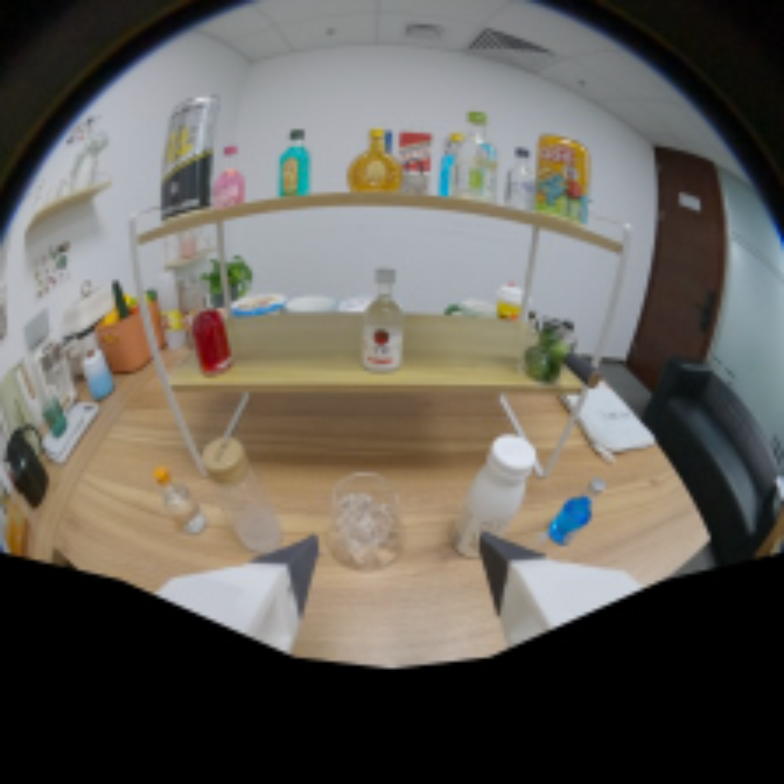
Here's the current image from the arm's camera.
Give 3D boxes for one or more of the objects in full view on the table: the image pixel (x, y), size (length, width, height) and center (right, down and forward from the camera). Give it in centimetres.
- glass jar with lid: [243, 502], [4.5, 3.5, 14.4], [-13.6, 11.3, 25.5] cm
- white bottle: [495, 498], [4.8, 3.6, 15.2], [8.9, 11.4, 26.5] cm
- glass of ice cubes: [365, 533], [7.6, 7.3, 7.5], [-3.1, 13.7, 29.1] cm
- small bottle with orange cap: [180, 502], [3.9, 2.5, 9.7], [-23.8, 12.7, 26.7] cm
- small blue bottle: [575, 512], [3.9, 2.7, 9.8], [20.8, 14.0, 28.4] cm

